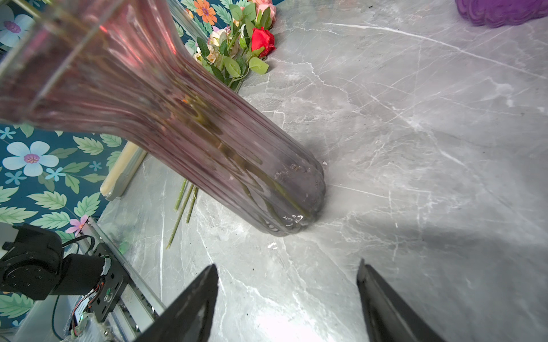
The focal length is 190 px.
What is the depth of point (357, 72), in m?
0.28
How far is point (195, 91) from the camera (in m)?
0.11
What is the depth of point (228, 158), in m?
0.14
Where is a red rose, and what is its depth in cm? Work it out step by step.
Pixel: (261, 38)
Edges: (251, 42), (274, 42)
Span in the image = 274 − 251 = 23 px
Physical span ≈ 5.1 cm
Depth = focal length × physical span ÷ span in the image = 190 × 5.1 ÷ 23 = 42.1 cm
